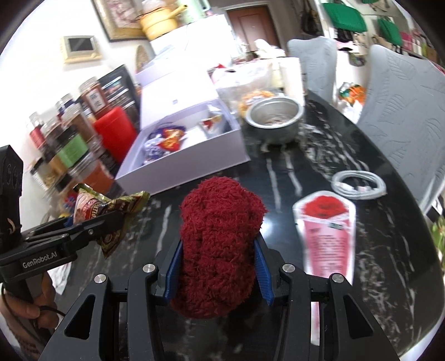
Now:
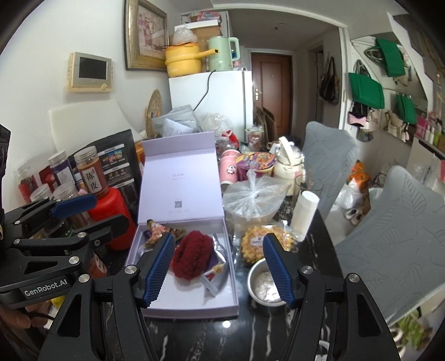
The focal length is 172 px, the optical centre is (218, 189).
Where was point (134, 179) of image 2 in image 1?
[134, 101]
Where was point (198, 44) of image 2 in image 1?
[168, 7]
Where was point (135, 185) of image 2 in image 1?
[136, 107]
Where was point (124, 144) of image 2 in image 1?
[121, 76]
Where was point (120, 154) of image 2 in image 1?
[118, 84]
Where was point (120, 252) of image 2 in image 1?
hidden
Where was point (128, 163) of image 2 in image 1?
[126, 89]
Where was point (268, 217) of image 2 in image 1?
[257, 84]
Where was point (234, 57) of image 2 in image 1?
[204, 8]
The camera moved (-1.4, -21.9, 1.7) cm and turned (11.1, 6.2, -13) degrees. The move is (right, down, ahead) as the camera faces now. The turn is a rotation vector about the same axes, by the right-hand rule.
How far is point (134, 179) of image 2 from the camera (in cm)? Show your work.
Same point in image 1: (134, 101)
Lens distortion: too large to triangulate
Depth by eye: about 44.8 cm
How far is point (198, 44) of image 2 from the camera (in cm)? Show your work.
Same point in image 1: (168, 7)
Lens distortion: too large to triangulate
Depth by eye: about 76.7 cm
